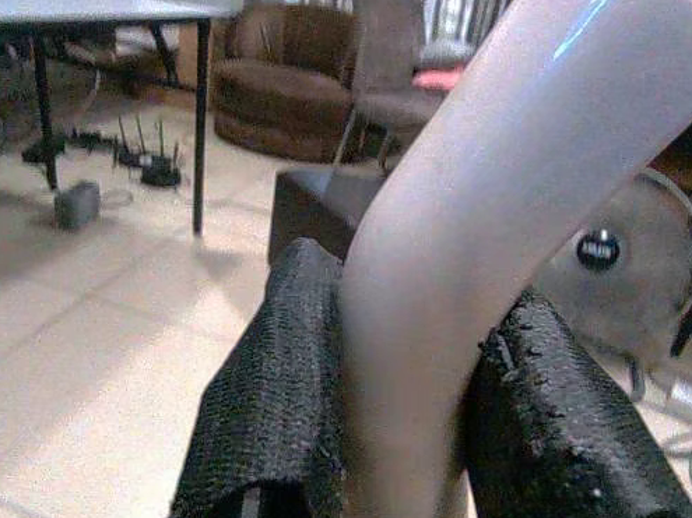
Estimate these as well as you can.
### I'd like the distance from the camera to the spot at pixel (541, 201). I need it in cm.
6.4 centimetres.

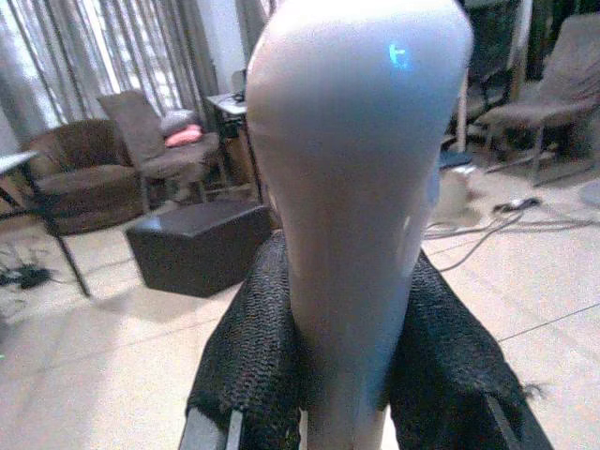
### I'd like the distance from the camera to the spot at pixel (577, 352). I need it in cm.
100.5 centimetres.

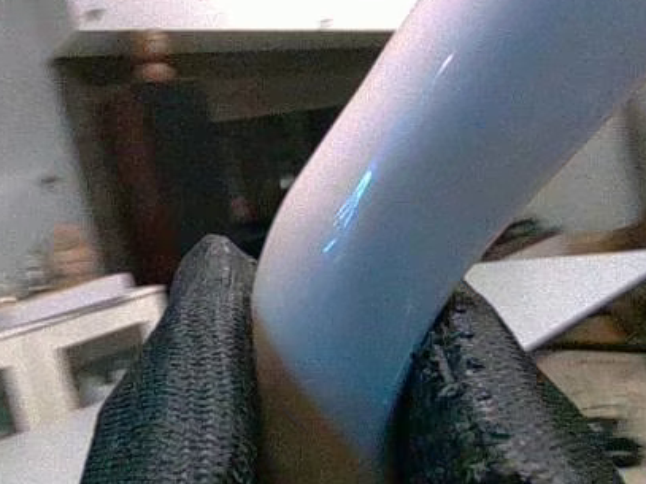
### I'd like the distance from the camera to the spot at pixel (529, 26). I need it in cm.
6.7 centimetres.

